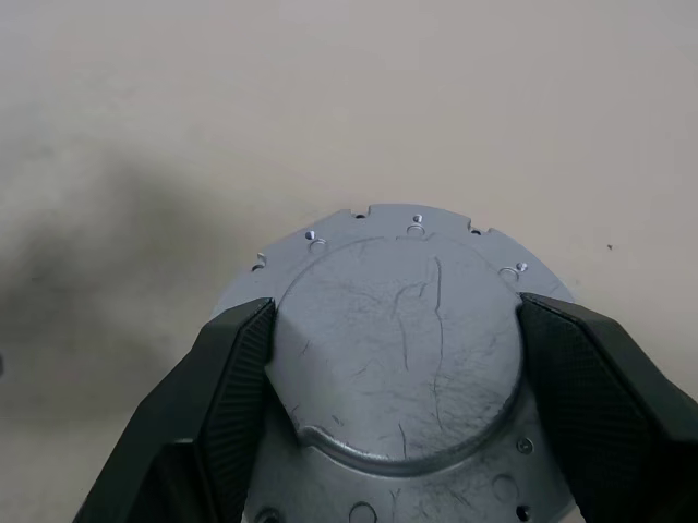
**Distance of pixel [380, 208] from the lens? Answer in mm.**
120mm or so.

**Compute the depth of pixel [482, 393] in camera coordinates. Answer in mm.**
Its depth is about 84mm.

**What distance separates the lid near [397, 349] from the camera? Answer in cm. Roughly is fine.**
9cm or so.

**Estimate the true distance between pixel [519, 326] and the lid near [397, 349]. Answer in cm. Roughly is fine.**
roughly 3cm

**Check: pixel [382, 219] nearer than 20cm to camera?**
Yes

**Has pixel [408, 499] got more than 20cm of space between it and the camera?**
No

